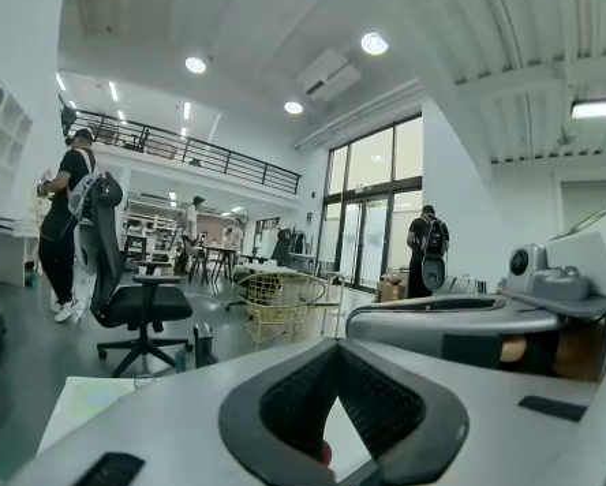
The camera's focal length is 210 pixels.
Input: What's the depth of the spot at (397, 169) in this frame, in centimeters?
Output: Maybe 424.9 cm.
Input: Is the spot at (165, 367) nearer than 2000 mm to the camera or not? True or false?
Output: true
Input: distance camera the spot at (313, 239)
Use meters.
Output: Estimated at 6.012 m.
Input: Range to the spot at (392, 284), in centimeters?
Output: The spot at (392, 284) sits about 321.1 cm away.
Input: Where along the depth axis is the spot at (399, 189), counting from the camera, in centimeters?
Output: The spot at (399, 189) sits about 415.5 cm away.
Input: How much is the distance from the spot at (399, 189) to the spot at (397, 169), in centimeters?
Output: Around 49.7 cm, point to point.
